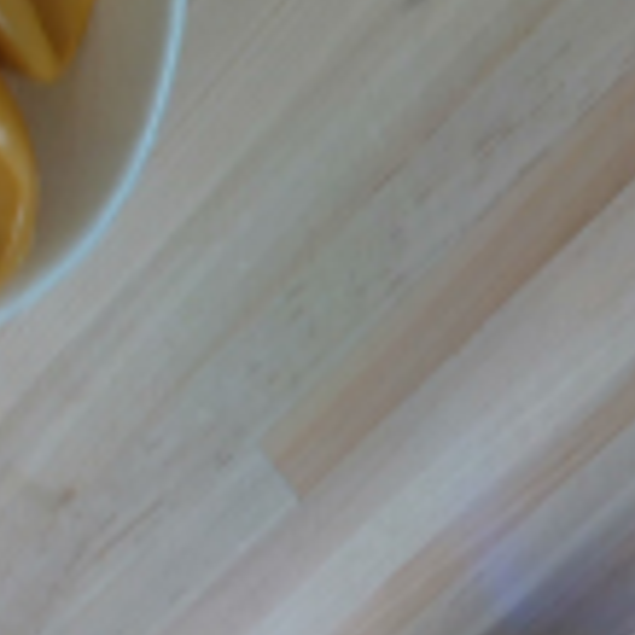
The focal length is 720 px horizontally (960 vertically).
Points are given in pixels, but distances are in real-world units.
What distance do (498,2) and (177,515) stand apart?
0.549ft

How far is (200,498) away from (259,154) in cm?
10.7

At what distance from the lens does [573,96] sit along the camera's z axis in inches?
8.93

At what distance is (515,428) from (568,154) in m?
0.100

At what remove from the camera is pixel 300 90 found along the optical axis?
19.6 cm

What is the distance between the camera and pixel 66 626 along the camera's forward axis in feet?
0.891

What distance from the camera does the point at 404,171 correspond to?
0.220 meters

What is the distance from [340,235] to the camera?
22.4 cm

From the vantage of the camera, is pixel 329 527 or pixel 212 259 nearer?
pixel 212 259

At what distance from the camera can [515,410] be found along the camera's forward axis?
29.8cm

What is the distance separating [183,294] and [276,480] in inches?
3.13

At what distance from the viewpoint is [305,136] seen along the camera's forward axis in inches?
8.00

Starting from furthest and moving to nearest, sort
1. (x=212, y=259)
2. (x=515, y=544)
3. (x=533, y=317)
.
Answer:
1. (x=515, y=544)
2. (x=533, y=317)
3. (x=212, y=259)

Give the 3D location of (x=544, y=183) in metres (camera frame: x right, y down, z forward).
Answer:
(0.075, -0.033, 0.241)

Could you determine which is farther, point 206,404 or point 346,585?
point 346,585

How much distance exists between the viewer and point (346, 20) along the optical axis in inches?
7.48

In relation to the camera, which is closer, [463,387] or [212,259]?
[212,259]

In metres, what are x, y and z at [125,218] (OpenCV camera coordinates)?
(-0.053, -0.020, 0.197)

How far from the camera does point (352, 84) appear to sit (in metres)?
0.200

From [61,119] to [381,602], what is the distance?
9.77 inches

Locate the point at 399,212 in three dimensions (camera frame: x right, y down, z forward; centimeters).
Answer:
(2.6, -2.5, 22.7)

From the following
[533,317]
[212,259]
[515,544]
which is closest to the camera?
[212,259]

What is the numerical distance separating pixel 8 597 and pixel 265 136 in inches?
6.13
